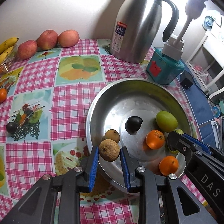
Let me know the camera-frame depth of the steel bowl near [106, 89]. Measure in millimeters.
I'd estimate 193 millimeters.
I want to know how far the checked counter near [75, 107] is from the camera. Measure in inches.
About 7.9 inches.
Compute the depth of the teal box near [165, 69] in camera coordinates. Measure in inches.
Close to 9.1 inches.
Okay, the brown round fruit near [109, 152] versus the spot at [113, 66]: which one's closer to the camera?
The brown round fruit near [109, 152].
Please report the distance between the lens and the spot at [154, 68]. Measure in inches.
I'd say 10.3 inches.
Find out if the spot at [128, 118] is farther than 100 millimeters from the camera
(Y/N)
Y
